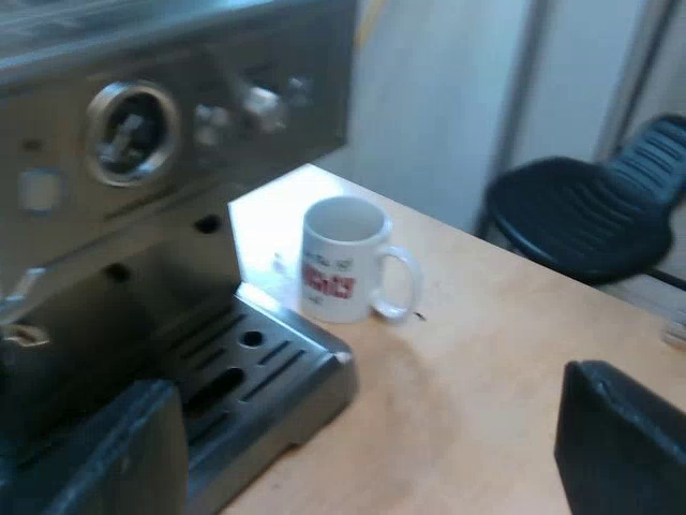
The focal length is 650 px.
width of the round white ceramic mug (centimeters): 10.0
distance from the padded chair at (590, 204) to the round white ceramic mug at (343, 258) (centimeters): 74.1
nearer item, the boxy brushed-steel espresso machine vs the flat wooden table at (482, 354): boxy brushed-steel espresso machine
